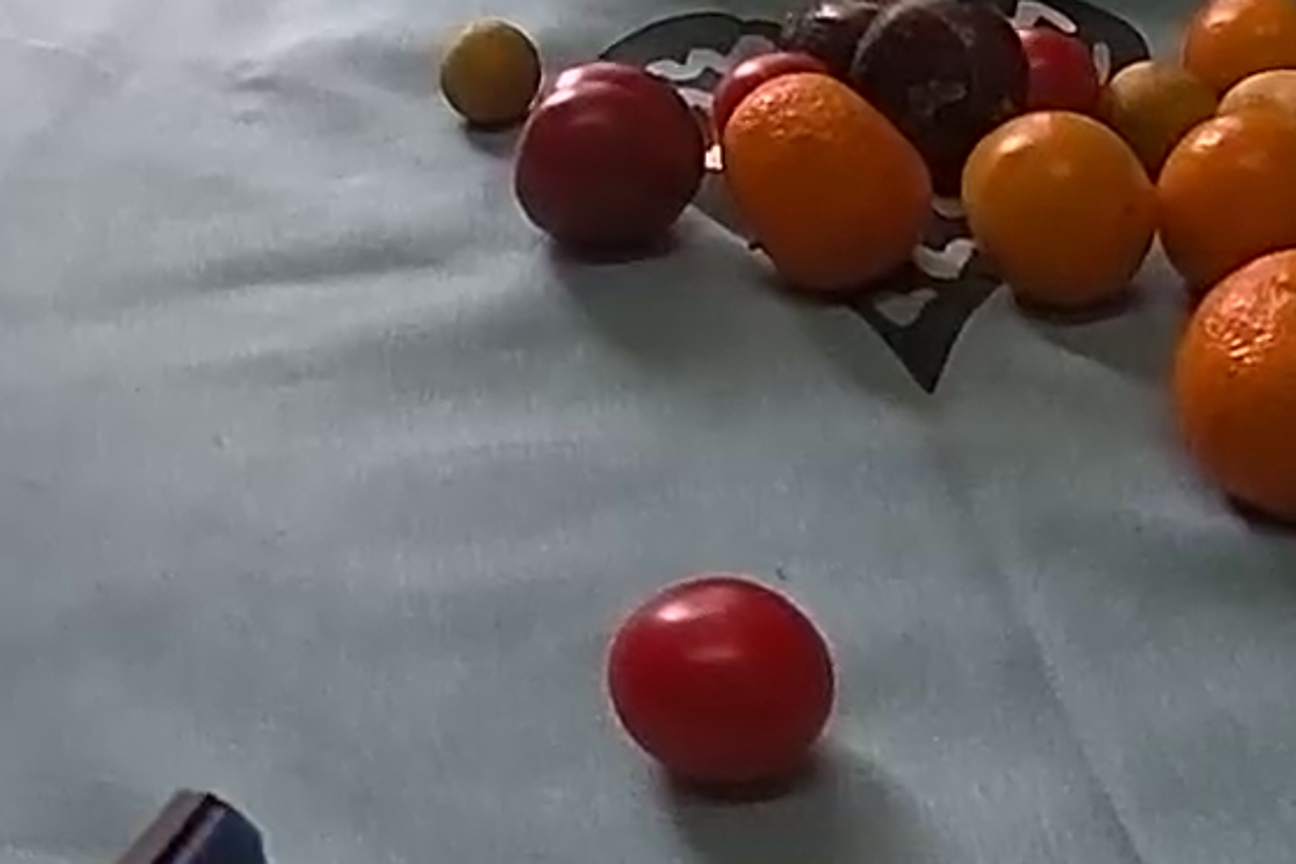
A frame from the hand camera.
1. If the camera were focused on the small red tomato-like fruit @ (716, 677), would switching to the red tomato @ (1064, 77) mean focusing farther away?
yes
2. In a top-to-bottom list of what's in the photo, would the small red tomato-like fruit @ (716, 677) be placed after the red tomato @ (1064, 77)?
yes
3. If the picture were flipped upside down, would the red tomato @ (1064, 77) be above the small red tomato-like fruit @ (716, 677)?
no
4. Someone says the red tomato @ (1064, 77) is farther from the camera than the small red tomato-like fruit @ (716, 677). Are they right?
yes
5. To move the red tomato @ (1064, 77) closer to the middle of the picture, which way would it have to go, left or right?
left
